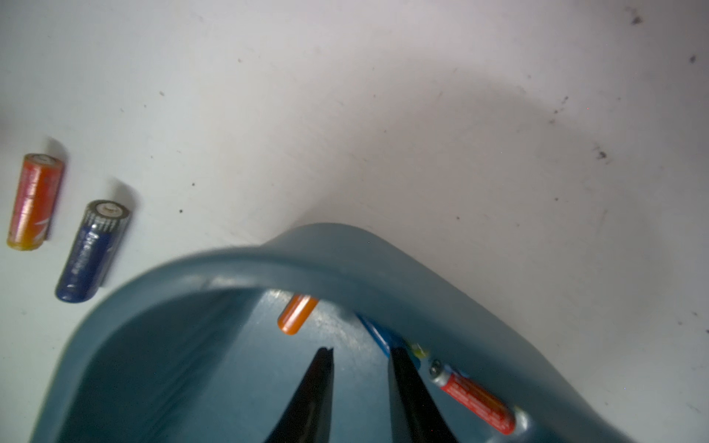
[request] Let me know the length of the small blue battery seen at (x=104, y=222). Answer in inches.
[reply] 1.9 inches
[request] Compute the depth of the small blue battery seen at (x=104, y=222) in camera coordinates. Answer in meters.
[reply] 0.103 meters
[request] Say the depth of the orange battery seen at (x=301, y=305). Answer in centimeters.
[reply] 10.7 centimeters
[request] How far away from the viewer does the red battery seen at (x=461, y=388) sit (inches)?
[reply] 4.1 inches
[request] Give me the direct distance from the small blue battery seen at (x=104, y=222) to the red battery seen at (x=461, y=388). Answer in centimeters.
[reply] 16.2 centimeters
